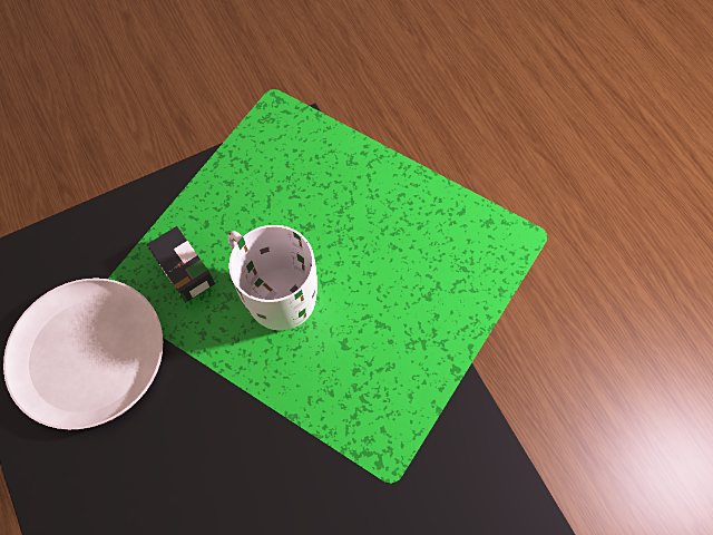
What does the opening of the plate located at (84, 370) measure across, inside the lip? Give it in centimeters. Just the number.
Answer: 18
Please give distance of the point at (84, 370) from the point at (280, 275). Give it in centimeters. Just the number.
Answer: 25
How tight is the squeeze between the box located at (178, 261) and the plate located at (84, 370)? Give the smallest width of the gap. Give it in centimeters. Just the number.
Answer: 3
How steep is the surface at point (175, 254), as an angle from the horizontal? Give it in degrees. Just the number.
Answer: 0
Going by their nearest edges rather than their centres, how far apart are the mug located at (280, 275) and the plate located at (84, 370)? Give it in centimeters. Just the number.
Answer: 10
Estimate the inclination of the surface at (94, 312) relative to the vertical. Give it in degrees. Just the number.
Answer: 90
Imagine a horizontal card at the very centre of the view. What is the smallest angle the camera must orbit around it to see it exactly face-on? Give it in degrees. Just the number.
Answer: 25
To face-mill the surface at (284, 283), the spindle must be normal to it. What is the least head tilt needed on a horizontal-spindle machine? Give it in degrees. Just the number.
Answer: 90
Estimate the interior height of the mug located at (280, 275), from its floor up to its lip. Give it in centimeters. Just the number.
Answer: 10
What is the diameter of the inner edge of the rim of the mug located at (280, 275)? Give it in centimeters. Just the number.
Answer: 9
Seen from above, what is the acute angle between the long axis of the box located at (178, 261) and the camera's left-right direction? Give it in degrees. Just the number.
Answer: 54
